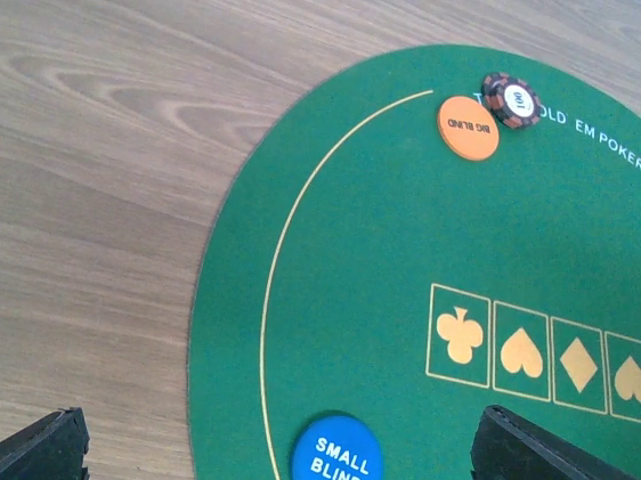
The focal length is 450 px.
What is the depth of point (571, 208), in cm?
32.1
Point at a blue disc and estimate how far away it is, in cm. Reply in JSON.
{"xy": [335, 457], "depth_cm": 21.9}
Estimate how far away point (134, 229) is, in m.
0.228
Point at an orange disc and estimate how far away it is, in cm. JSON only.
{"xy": [467, 124], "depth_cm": 31.0}
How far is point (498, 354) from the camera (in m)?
0.269
